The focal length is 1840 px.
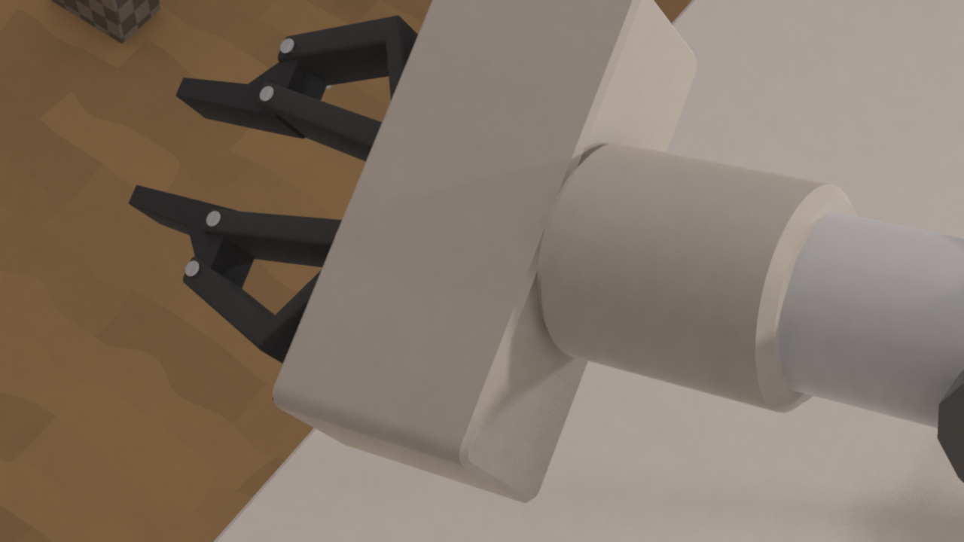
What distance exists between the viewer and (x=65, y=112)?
207.8cm

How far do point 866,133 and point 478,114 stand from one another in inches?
18.75

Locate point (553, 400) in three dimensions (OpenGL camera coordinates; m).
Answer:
(0.018, -0.032, -0.462)

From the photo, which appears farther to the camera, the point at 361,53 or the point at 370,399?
the point at 361,53

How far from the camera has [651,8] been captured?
1.517ft

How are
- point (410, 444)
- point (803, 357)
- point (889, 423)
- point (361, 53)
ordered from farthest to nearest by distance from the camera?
point (889, 423) > point (361, 53) > point (410, 444) > point (803, 357)

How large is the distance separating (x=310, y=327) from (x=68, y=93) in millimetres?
1698

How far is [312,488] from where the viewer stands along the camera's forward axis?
31.10 inches

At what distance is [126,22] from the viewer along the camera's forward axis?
6.935ft

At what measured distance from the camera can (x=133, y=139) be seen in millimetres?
2059

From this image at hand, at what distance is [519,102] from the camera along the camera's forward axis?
46.0 centimetres

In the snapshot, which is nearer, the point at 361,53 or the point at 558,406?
the point at 558,406

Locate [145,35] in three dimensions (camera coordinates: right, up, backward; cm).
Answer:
(-39.1, 27.5, -214.3)

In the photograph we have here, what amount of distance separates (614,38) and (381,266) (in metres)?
0.081

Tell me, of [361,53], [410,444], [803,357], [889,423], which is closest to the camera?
[803,357]

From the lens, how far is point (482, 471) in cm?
44.1

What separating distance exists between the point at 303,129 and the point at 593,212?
0.116 metres

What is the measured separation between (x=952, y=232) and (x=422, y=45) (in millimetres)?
457

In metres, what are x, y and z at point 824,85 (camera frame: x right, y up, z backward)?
(0.171, 0.092, -0.917)

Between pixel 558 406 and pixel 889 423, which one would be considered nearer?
pixel 558 406

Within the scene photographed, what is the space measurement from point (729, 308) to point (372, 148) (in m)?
0.113

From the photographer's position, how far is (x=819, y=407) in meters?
0.816

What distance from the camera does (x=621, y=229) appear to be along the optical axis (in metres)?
0.427
